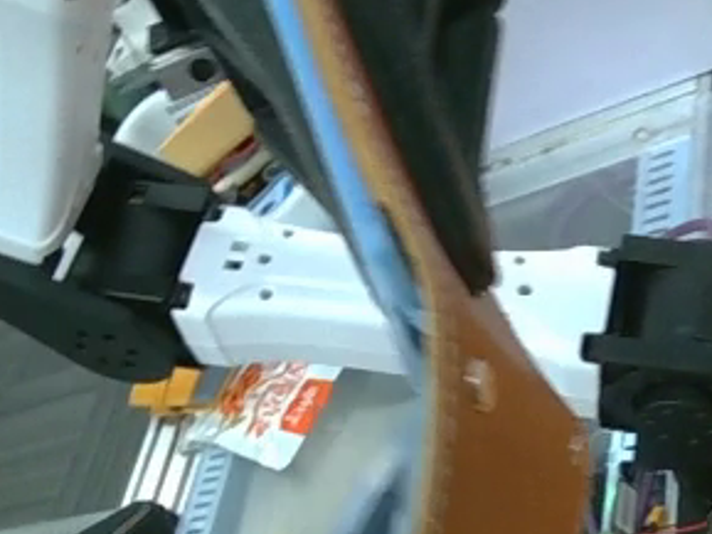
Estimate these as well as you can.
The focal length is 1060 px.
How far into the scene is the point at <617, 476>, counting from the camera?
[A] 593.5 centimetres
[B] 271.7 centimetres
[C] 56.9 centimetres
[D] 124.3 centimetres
[C] 56.9 centimetres
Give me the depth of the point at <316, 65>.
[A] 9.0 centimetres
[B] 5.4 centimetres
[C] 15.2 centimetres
[C] 15.2 centimetres
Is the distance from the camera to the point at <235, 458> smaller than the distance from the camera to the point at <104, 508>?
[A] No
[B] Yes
[B] Yes
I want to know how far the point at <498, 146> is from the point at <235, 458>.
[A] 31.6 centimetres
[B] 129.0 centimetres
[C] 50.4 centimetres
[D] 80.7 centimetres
[A] 31.6 centimetres
